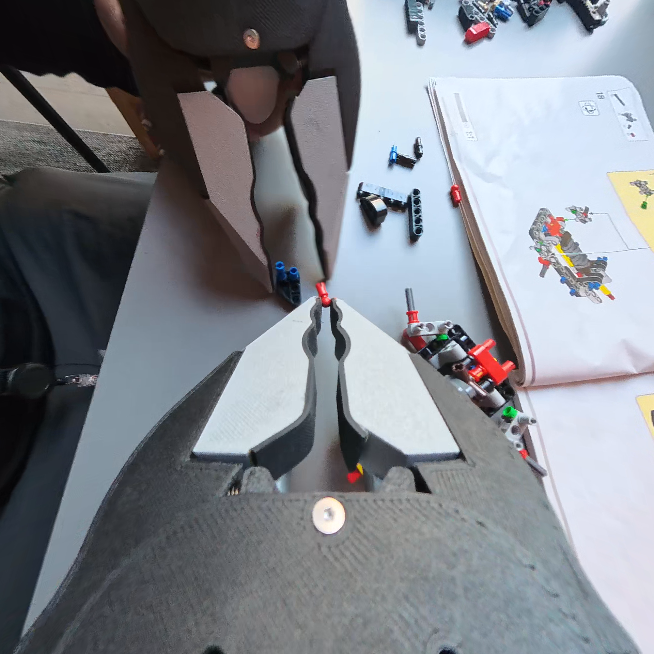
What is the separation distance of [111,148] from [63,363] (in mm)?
1118

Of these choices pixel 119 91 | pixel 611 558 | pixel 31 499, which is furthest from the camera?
pixel 119 91

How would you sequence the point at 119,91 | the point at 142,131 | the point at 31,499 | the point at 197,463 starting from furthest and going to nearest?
the point at 142,131, the point at 119,91, the point at 31,499, the point at 197,463

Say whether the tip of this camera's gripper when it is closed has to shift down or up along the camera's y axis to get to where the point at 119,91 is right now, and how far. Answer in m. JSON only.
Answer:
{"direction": "up", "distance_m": 0.656}

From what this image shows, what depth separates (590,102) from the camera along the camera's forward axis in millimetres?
247

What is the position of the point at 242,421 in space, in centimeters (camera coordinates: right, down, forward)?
(-2.2, 2.5, 7.2)

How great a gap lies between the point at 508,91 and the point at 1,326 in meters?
0.474

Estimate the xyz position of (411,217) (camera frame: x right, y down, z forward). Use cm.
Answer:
(6.2, -8.0, 19.9)

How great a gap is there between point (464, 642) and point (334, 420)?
131 mm

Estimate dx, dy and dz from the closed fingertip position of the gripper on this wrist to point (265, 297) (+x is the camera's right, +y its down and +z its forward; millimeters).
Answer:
(-40, -6, 31)

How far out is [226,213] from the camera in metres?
0.141

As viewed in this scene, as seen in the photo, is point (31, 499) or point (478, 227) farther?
point (31, 499)

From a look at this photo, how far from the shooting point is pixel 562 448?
0.550ft

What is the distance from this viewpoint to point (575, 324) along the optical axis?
0.179m

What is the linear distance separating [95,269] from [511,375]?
404 mm

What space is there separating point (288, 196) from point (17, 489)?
0.332 metres

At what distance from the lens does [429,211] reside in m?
0.209

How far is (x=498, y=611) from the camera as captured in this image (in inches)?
1.56

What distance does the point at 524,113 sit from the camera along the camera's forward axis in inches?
9.36

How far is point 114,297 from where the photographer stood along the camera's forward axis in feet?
1.002

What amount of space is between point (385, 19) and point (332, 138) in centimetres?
23.0

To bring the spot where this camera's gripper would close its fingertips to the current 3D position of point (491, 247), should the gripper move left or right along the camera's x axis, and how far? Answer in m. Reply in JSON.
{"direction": "right", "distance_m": 0.115}

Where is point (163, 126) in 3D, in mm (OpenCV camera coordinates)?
(-71, -86, 119)

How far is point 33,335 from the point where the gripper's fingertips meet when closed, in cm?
28.5

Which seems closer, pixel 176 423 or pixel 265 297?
pixel 176 423

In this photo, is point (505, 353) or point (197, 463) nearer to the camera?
point (197, 463)

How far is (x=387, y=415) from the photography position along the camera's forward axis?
0.242 ft
